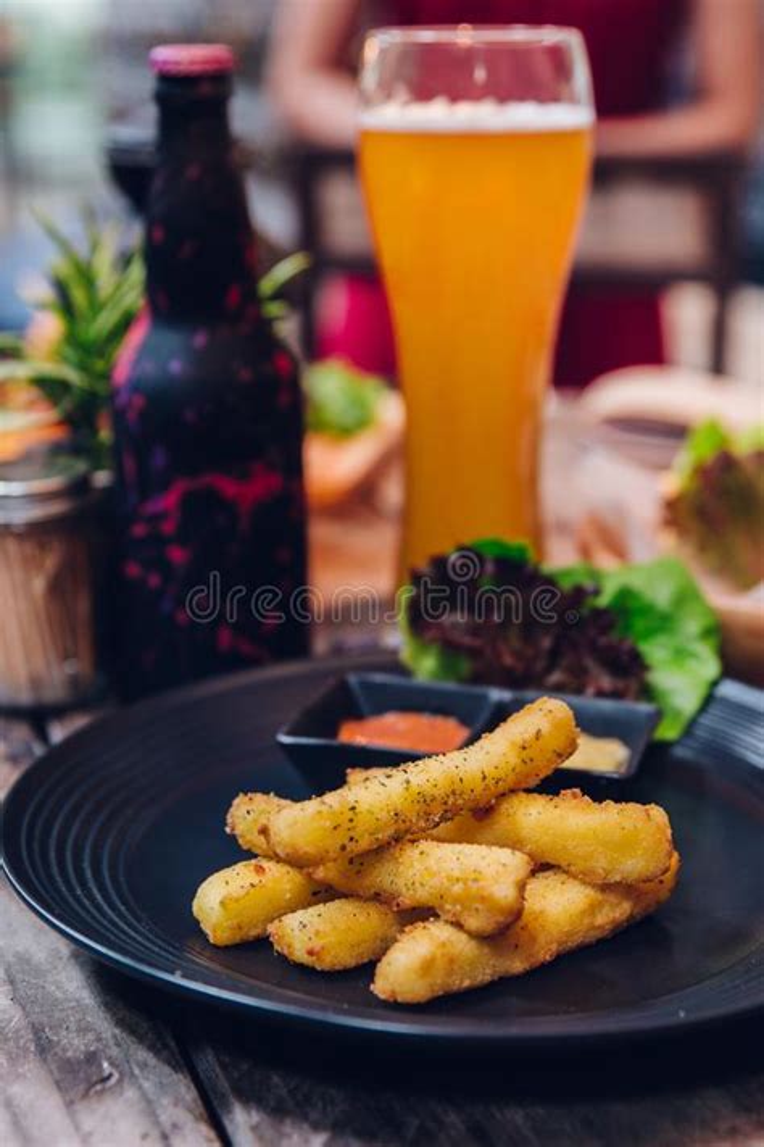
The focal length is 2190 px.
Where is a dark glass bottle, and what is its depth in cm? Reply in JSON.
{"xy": [205, 413], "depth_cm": 77.5}
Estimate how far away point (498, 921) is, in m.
0.586
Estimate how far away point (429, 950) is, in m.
0.587
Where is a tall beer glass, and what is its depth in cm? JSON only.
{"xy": [476, 258], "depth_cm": 85.9}
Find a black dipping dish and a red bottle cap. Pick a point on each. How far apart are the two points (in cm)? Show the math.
Black dipping dish: pixel (444, 702), depth: about 73.5 cm
Red bottle cap: pixel (191, 58), depth: about 75.3 cm
Offset across the image: about 23.7 cm
Depth offset = 75.3 - 73.5 = 1.8 cm
Distance = sqrt(offset across the image^2 + depth offset^2) = sqrt(23.7^2 + 1.8^2) = 23.8 cm
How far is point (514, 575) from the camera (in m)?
0.780
